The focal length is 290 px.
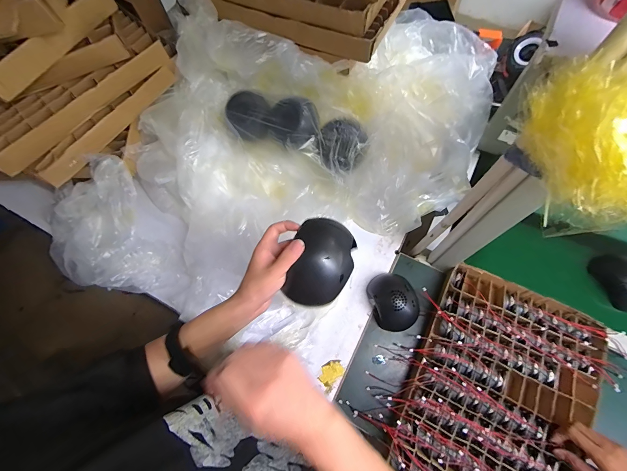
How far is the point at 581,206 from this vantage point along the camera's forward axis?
223 mm

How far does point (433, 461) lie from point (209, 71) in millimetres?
1034

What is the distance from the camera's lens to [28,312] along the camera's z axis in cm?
147.5

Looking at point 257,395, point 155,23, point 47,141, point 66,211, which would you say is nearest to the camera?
point 257,395

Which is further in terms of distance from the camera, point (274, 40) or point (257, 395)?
point (274, 40)

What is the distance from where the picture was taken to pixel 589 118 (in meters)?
0.209

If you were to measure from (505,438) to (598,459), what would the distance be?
12.5cm

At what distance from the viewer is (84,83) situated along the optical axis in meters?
0.651

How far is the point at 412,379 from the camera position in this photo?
58.9cm

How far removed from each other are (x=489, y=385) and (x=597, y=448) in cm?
16.0

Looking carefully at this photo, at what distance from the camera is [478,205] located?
1.470ft

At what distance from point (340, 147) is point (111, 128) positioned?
56.1 cm

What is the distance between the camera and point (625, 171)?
0.197 metres

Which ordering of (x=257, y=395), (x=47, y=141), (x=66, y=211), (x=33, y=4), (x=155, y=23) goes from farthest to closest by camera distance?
(x=155, y=23) → (x=66, y=211) → (x=47, y=141) → (x=33, y=4) → (x=257, y=395)

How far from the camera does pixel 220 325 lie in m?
0.377

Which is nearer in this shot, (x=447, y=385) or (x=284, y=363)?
(x=284, y=363)

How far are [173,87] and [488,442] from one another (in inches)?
43.33

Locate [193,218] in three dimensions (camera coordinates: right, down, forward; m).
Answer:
(-0.295, -0.042, 0.699)

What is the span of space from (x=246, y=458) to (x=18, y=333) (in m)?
1.809

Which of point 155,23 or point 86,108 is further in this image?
point 155,23

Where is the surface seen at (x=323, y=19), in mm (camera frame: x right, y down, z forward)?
(22, -474, 628)

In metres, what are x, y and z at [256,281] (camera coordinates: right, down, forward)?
(-0.072, 0.058, 0.361)

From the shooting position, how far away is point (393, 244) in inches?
28.58
